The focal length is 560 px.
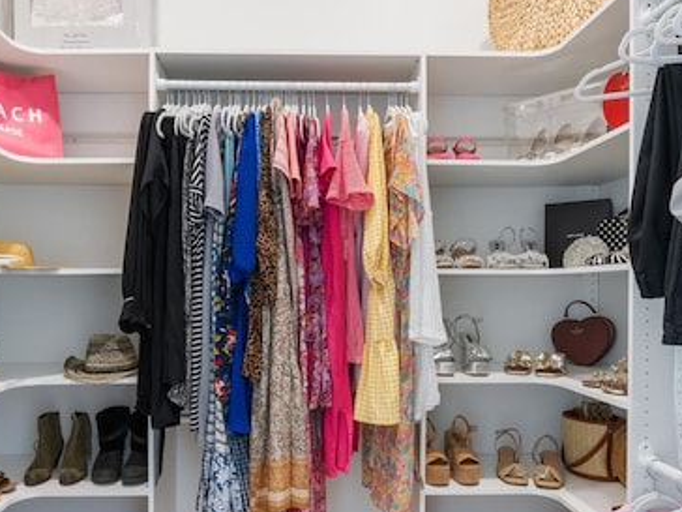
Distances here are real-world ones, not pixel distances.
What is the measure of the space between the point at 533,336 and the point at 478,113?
0.90 metres

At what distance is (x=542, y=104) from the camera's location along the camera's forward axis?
2.13 m

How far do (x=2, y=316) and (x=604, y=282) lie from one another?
2276mm

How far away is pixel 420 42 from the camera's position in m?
2.26

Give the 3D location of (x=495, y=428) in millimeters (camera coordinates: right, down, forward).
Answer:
(598, 678, 2192)

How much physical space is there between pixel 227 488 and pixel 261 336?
453mm

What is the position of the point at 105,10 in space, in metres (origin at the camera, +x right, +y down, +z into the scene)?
(-0.84, -0.86, 1.95)

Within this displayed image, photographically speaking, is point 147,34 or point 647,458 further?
point 147,34

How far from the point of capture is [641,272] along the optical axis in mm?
1280

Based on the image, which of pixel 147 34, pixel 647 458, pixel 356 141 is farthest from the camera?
pixel 147 34

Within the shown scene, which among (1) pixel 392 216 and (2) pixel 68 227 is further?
(2) pixel 68 227

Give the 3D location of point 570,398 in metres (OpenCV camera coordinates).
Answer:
(0.89, 0.56, 2.22)

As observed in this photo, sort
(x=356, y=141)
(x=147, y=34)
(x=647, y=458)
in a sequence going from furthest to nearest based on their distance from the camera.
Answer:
(x=147, y=34) → (x=356, y=141) → (x=647, y=458)

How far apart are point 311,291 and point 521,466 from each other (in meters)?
1.06

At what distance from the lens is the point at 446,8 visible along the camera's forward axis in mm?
2268

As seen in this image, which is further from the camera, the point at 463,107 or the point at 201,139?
the point at 463,107

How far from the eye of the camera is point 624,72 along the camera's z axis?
171 cm

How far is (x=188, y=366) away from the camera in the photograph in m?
1.56

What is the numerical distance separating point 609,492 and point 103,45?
2265 millimetres

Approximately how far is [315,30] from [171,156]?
919 mm

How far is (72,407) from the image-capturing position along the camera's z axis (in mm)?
2036

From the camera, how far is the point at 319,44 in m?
2.21

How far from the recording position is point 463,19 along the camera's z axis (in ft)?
7.46
